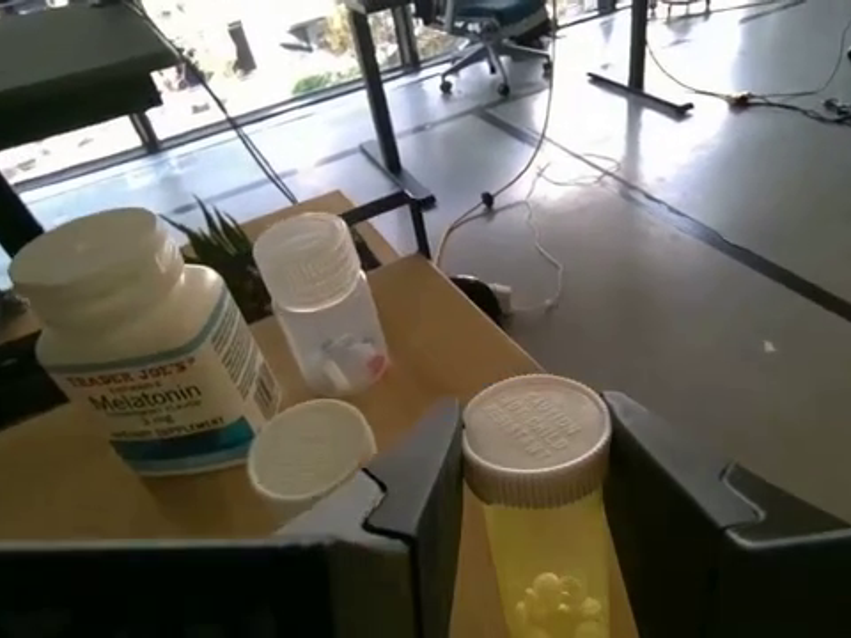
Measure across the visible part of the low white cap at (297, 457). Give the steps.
True span ≈ 2.5 cm
Endpoints: (252, 486), (362, 417)
Span in pixels = √((362 − 252)² + (486 − 417)²) = 130 px
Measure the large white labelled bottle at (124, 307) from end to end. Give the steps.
True span ≈ 8.8 cm
Endpoints: (79, 219), (209, 471)
Span in pixels = √((209 − 79)² + (471 − 219)²) = 284 px
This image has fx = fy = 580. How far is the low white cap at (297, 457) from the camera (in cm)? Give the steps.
Depth = focal length × true span / span in pixels = 580 × 2.5 / 130 = 11.2 cm
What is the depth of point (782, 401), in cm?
140.5
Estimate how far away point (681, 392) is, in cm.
146.8
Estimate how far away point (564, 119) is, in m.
2.79
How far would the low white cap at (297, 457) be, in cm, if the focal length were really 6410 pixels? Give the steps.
Depth = focal length × true span / span in pixels = 6410 × 2.5 / 130 = 123.3 cm
